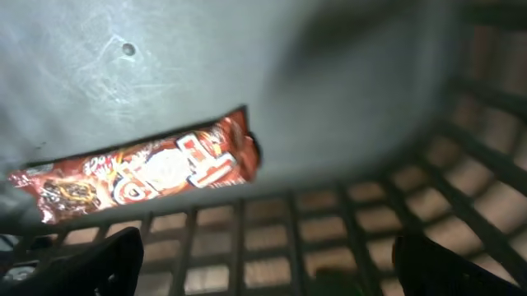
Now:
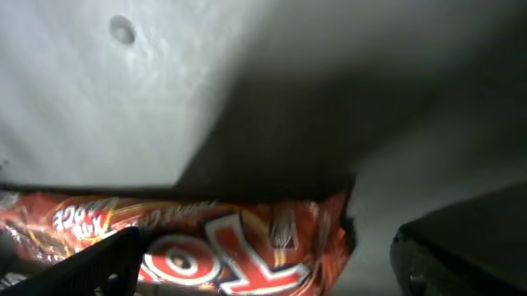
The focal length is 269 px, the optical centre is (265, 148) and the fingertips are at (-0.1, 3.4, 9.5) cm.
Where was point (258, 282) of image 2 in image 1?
[210, 169]
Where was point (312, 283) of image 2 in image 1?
[240, 168]
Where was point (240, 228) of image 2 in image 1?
[195, 138]
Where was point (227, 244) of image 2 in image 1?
[190, 149]
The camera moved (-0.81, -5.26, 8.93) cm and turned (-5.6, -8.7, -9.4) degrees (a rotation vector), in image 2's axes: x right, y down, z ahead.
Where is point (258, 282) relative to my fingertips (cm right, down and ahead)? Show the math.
Match in image 1: (210, 169)
Lens distortion: small
Without the rotation = (210, 169) rotated by (5.6, 8.7, 9.4) degrees = (251, 137)
Disparity in y = 137 − 282 = -145 px
Pixels from centre = 137 − 148 = -11 px
Depth = (focal length × move down − pixels from centre × move ahead) / disparity = (269 × (-5.26) − (-11) × 8.93) / (-145) = (-1414.94 − (-98.23)) / (-145) = -1316.71 / (-145) = 9.1 cm
Right of the camera = (x − centre x) × depth / focal length = (258 − 265) × 9.1 / 269 = -0.2 cm
Down from the camera = (y − centre y) × depth / focal length = (282 − 148) × 9.1 / 269 = 4.5 cm
From the fingertips = (right, down, depth) − fingertips = (-0.2, 4.5, 9.1) − (-0.1, 3.4, 9.5) = (-0.1, 1.1, -0.4) cm
Is that point where the fingertips would close? yes
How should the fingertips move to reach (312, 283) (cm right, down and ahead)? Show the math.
Match in image 1: (240, 168)
Lens distortion: small
Without the rotation = (240, 168) rotated by (5.6, 8.7, 9.4) degrees = (280, 141)
Disparity in y = 141 − 283 = -142 px
Pixels from centre = 141 − 148 = -7 px
Depth = (focal length × move down − pixels from centre × move ahead) / disparity = (269 × (-5.26) − (-7) × 8.93) / (-142) = (-1414.94 − (-62.51)) / (-142) = -1352.43 / (-142) = 9.5 cm
Right of the camera = (x − centre x) × depth / focal length = (312 − 265) × 9.5 / 269 = 1.7 cm
Down from the camera = (y − centre y) × depth / focal length = (283 − 148) × 9.5 / 269 = 4.8 cm
From the fingertips = (right, down, depth) − fingertips = (1.7, 4.8, 9.5) − (-0.1, 3.4, 9.5) = (1.8, 1.4, 0.0) cm
Is that point where the fingertips would close? maybe
